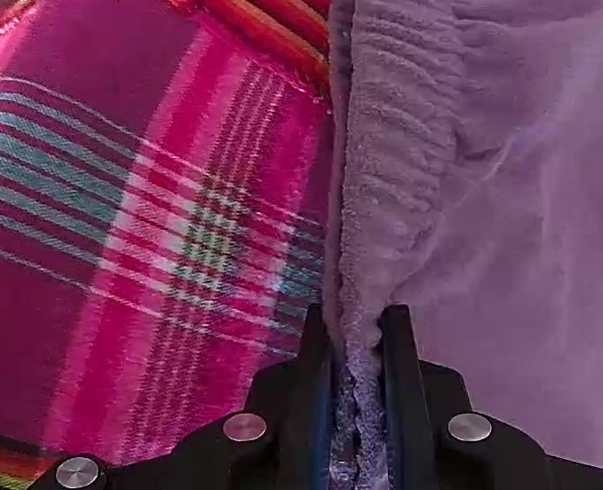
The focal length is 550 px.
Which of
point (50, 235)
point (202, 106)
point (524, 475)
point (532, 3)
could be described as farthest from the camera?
point (532, 3)

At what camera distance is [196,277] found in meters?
0.12

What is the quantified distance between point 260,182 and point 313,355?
44 mm

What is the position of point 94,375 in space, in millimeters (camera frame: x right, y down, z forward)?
(-41, 26, 101)

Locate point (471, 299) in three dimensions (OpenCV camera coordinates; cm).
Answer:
(4.5, 1.5, 14.2)

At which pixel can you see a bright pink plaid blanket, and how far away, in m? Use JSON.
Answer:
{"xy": [101, 207], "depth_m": 0.104}

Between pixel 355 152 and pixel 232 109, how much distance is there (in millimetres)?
30

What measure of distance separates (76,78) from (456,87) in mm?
95

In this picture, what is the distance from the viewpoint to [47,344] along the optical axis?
95mm

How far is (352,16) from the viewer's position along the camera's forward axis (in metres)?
0.13

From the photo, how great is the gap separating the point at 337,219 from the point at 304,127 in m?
0.03

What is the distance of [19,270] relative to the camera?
9.3 cm

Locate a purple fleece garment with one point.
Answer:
[545,145]

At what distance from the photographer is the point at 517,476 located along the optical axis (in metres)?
0.07

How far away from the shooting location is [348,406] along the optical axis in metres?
0.11

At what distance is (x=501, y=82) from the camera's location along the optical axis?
5.60 inches

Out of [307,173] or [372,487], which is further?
[307,173]

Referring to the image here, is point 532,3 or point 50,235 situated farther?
point 532,3

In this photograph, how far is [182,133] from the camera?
0.12m
